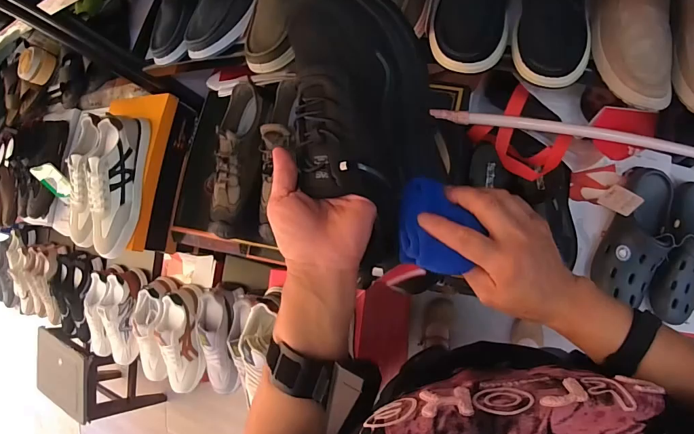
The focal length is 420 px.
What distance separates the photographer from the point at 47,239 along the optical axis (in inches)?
48.52

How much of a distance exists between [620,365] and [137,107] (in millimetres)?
930

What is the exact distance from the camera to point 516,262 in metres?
0.302

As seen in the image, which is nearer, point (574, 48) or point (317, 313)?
point (317, 313)

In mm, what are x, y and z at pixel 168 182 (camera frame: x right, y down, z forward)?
(-381, -83, 830)

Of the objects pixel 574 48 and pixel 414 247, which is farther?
pixel 574 48

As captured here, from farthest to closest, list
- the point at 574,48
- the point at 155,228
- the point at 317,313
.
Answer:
the point at 155,228 → the point at 574,48 → the point at 317,313

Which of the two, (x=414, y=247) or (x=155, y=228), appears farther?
(x=155, y=228)

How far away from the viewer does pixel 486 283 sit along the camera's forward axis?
32.5 cm

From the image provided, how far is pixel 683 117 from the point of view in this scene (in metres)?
0.540

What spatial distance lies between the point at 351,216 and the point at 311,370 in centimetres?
12.4

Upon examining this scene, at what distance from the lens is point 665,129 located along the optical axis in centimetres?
56.2

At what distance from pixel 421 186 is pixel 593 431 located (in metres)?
0.232

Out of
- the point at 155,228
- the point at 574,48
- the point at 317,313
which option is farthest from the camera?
the point at 155,228

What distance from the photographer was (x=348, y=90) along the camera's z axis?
31.4 cm

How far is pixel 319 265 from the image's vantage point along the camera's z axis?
0.313m

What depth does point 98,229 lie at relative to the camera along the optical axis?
708 mm

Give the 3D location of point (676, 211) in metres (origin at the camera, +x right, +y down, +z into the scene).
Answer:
(0.553, -0.031, 0.548)

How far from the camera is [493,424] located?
205 mm

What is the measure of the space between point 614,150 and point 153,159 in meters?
0.832

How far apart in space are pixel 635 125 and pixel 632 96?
0.683ft

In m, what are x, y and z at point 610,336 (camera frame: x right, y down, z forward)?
(0.218, 0.094, 0.285)

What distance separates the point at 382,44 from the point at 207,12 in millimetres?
413
